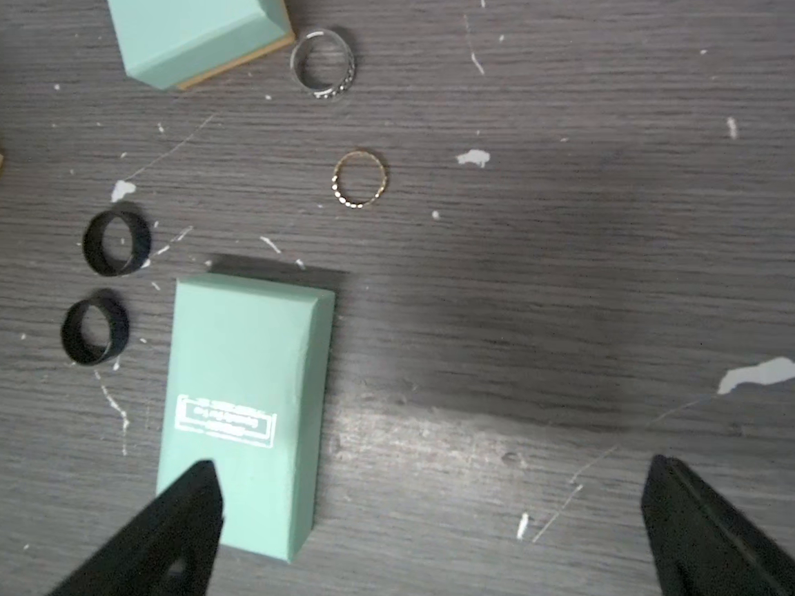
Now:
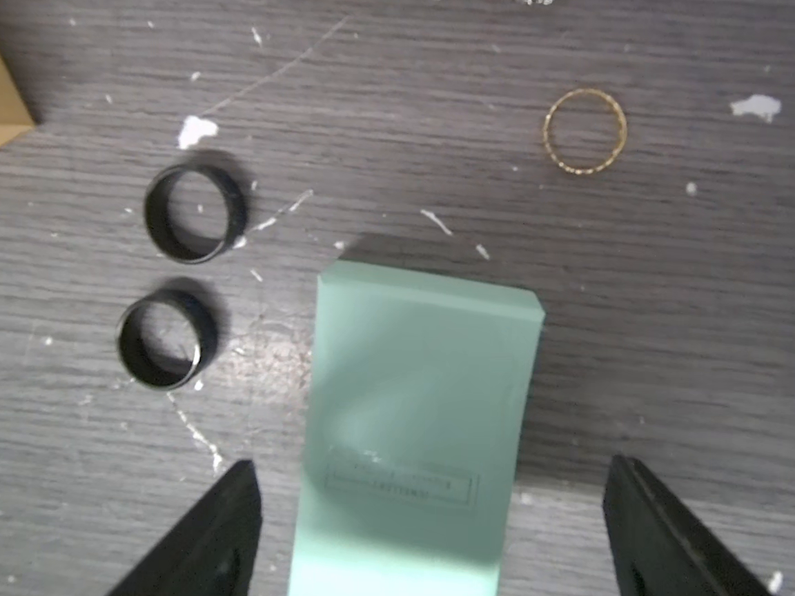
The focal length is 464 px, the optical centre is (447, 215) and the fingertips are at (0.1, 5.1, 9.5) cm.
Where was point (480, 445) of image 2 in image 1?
[275, 394]
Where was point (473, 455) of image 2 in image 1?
[271, 402]
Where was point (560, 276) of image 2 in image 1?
[351, 280]
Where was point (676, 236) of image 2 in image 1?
[427, 249]
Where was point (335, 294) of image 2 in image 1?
[184, 288]
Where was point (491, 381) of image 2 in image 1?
[282, 351]
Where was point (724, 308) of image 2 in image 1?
[465, 299]
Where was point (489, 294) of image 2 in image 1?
[288, 288]
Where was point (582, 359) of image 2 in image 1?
[370, 340]
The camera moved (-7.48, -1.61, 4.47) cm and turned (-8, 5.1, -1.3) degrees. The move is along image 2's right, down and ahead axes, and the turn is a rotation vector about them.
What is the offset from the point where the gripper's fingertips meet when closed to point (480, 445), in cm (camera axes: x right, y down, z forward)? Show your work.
Match in image 1: (275, 394)
Lens distortion: small
Without the rotation = (275, 394) rotated by (8, -5.1, 1.3) degrees = (232, 324)
Shift in x = 232 − 480 = -248 px
Pixels from centre = 232 − 447 = -215 px
Depth = (focal length × move right − pixels from centre × move ahead) ÷ shift = (464 × (-7.48) − (-215) × 4.47) ÷ (-248) = (-3470.72 − (-961.05)) ÷ (-248) = -2509.67 ÷ (-248) = 10.1 cm
Right of the camera ≈ 0.7 cm
Down from the camera ≈ 4.7 cm
Offset = (right, down, depth) − fingertips = (0.7, 4.7, 10.1) − (0.1, 5.1, 9.5) = (0.6, -0.4, 0.6) cm
Would the fingertips close on that exact spot? maybe
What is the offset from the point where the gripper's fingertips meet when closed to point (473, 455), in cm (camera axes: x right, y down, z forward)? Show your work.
Match in image 1: (271, 402)
Lens distortion: small
Without the rotation = (271, 402) rotated by (8, -5.1, 1.3) degrees = (228, 331)
Shift in x = 228 − 473 = -245 px
Pixels from centre = 228 − 447 = -219 px
Depth = (focal length × move right − pixels from centre × move ahead) ÷ shift = (464 × (-7.48) − (-219) × 4.47) ÷ (-245) = (-3470.72 − (-978.93)) ÷ (-245) = -2491.79 ÷ (-245) = 10.2 cm
Right of the camera ≈ 0.6 cm
Down from the camera ≈ 4.9 cm
Offset = (right, down, depth) − fingertips = (0.6, 4.9, 10.2) − (0.1, 5.1, 9.5) = (0.5, -0.2, 0.7) cm
Would the fingertips close on that exact spot? maybe
